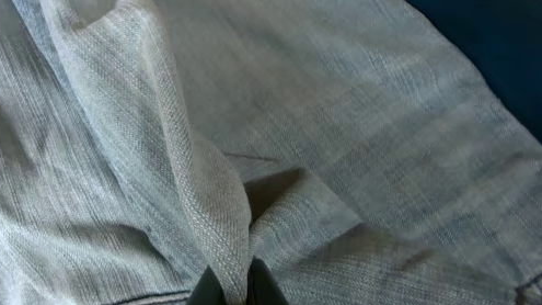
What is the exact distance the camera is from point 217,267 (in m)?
0.08

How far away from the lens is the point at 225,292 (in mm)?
73

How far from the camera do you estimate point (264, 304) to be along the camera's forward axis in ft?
0.22

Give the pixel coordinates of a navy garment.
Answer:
(488, 23)

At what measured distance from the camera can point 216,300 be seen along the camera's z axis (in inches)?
2.66

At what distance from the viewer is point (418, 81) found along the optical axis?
0.15m

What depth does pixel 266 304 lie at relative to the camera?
0.220ft
